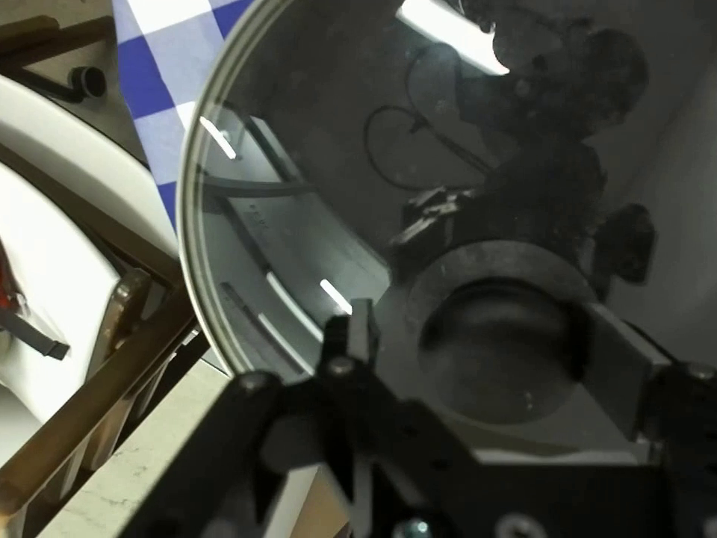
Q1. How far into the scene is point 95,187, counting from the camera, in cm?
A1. Point 95,187 has a depth from the camera of 73.4 centimeters.

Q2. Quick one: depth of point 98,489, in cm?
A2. In this image, the depth of point 98,489 is roughly 185.0 centimeters.

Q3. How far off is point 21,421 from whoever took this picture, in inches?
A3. The z-distance from the camera to point 21,421 is 32.8 inches.

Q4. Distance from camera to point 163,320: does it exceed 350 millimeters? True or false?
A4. True

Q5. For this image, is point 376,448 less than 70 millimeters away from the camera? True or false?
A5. False

